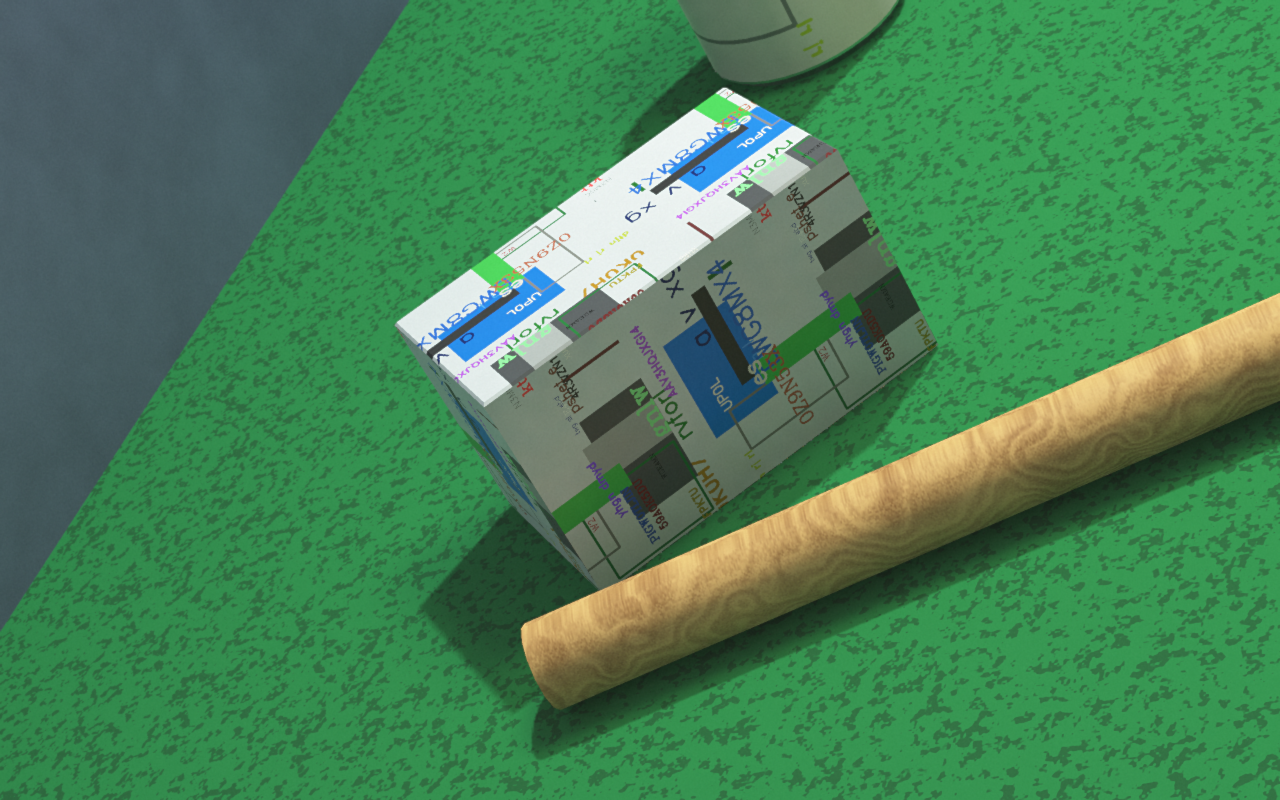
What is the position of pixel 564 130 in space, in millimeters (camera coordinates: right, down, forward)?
(-27, -98, 1029)

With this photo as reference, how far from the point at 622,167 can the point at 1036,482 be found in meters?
0.172

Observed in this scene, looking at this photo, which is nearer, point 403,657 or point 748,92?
point 403,657

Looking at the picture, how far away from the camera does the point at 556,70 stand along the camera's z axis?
107.1 cm

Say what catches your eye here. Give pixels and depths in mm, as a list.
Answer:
- box [670, 334]: 773 mm

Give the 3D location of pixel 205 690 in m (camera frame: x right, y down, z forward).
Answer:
(-0.130, 0.087, 0.851)

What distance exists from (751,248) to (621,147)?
0.231 m

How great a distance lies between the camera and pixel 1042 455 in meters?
0.719

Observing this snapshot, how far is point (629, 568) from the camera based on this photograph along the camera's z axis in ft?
2.605

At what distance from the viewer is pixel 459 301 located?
807mm

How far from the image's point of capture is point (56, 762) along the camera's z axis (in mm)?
858

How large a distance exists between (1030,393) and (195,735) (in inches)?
10.42

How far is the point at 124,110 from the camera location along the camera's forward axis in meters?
1.026

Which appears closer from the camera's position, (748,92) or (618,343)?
(618,343)

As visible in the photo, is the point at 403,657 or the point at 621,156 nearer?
the point at 403,657

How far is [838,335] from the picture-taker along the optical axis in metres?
0.797

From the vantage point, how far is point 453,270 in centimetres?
98.5

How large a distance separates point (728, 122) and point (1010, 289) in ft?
0.310
